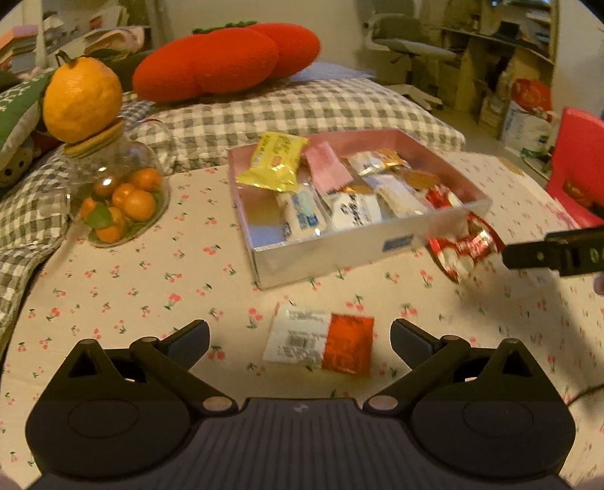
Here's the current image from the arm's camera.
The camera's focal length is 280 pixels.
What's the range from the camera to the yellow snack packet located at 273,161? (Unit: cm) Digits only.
29.2
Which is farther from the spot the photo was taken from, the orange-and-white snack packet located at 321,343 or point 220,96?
point 220,96
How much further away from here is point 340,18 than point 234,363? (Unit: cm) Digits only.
136.8
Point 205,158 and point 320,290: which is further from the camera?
point 205,158
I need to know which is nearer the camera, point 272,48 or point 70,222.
point 70,222
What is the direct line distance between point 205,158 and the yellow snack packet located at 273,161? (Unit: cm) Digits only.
14.7
